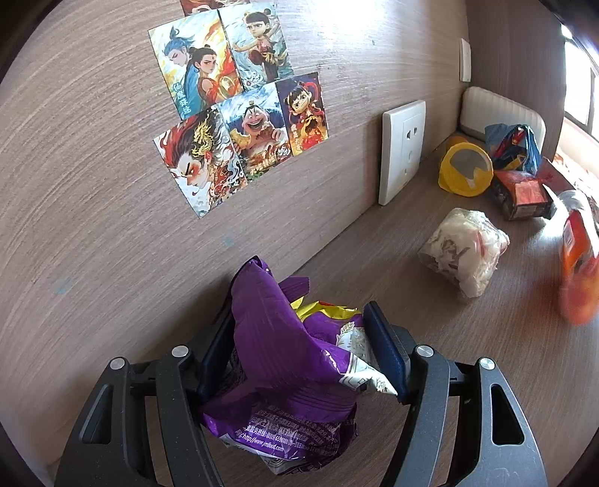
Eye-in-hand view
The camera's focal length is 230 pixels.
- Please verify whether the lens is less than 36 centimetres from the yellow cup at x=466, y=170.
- yes
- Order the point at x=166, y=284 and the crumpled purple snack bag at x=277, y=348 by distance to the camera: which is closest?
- That's the crumpled purple snack bag at x=277, y=348.
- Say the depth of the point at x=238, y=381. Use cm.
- It's 7.0 centimetres away.
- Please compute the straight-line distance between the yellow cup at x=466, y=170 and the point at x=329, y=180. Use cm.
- Straight line: 15.7 centimetres.
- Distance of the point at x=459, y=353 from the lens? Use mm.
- 104 millimetres or so.
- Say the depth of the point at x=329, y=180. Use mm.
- It's roughly 141 millimetres from the lens.
